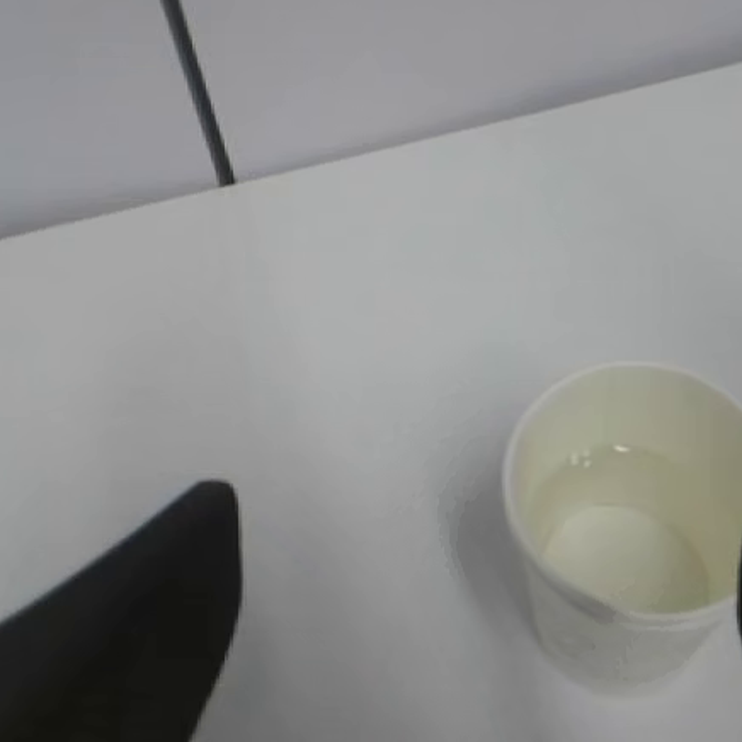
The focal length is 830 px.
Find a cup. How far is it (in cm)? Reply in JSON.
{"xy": [640, 521], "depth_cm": 29.0}
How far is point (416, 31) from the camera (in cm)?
43.2
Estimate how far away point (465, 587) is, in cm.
27.9
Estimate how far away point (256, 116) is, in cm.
42.9
